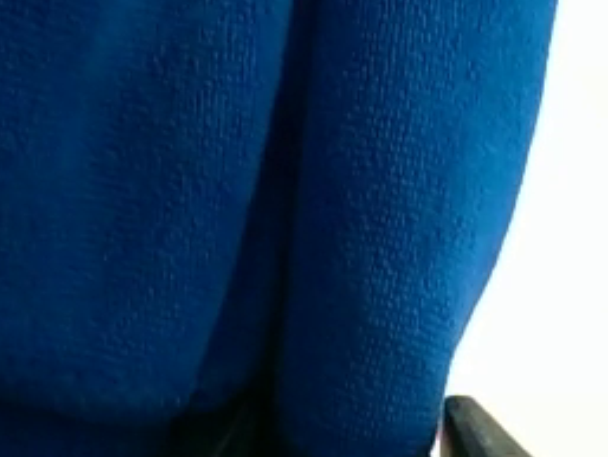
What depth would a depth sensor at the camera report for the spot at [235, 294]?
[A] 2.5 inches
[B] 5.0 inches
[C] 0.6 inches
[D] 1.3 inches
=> B
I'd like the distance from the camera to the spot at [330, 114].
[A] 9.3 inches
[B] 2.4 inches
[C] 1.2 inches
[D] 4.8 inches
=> D
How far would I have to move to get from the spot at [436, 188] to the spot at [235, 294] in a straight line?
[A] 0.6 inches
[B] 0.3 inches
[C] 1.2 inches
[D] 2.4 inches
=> C
